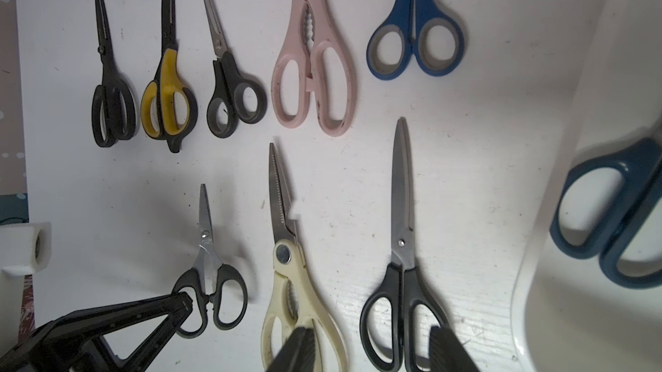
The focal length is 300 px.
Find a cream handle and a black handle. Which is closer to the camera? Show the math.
Cream handle: pixel (291, 271), depth ≈ 24.7 cm
Black handle: pixel (228, 274), depth ≈ 27.7 cm
Compare the depths: 24.7 < 27.7
Answer: cream handle
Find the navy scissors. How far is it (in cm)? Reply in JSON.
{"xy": [654, 165], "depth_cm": 15.5}
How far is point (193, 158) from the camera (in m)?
0.30
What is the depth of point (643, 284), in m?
0.16
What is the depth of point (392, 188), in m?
0.22
